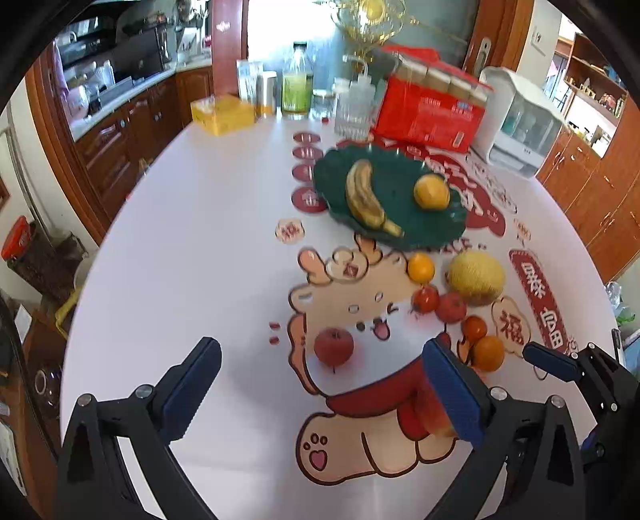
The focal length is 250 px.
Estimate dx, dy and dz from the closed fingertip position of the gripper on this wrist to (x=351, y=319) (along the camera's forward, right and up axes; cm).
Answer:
(10.7, 3.2, -1.3)

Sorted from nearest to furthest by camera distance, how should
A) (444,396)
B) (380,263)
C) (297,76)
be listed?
1. (444,396)
2. (380,263)
3. (297,76)

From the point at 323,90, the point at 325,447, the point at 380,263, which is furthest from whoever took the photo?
the point at 323,90

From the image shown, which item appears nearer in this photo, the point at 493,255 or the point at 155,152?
the point at 493,255

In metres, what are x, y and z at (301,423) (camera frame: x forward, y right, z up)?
(0.178, -0.014, -0.128)

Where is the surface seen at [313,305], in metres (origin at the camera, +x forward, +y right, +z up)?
(0.242, -0.005, -0.034)

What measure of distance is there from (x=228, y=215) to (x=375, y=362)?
24.9 cm

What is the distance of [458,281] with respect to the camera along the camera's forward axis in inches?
9.19

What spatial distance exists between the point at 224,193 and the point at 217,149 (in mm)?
153

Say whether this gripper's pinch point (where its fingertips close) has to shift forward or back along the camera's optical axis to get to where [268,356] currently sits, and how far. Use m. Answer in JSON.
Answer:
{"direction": "forward", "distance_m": 0.079}

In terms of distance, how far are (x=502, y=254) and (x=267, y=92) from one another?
0.587 meters

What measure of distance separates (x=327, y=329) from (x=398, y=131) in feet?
1.550

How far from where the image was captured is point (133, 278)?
234 mm

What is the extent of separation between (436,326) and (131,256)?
37.7 centimetres

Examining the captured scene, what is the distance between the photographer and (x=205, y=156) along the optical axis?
38.4 centimetres

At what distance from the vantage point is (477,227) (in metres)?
0.349

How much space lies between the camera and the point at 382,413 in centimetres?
18.8

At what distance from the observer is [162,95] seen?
3.785 ft

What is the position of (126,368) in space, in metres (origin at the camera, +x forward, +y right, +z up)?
(0.177, -0.194, -0.098)

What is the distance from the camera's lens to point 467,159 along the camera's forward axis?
51.5 centimetres

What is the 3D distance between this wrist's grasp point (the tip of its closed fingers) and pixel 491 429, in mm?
98

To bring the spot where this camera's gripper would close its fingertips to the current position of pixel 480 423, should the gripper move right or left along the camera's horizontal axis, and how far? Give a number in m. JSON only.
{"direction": "right", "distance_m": 0.052}

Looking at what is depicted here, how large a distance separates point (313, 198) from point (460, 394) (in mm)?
308

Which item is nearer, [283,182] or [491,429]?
[491,429]

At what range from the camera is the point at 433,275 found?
255mm

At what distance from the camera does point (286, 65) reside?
0.404 m

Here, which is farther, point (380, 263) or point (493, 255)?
point (493, 255)
